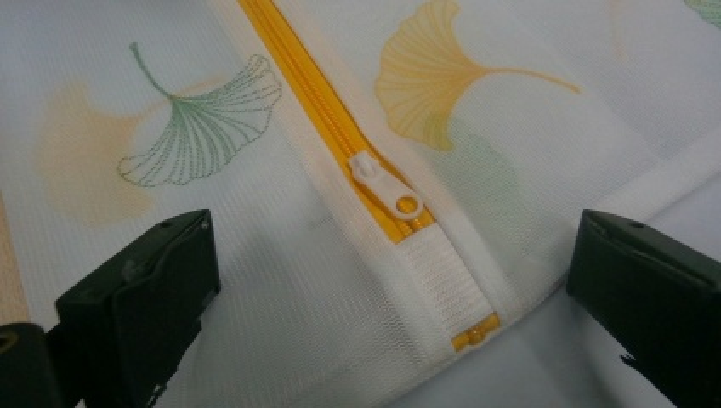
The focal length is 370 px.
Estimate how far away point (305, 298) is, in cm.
10.2
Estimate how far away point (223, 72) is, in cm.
12.8
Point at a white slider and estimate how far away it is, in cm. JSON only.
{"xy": [385, 186], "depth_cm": 11.1}
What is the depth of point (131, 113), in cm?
12.2
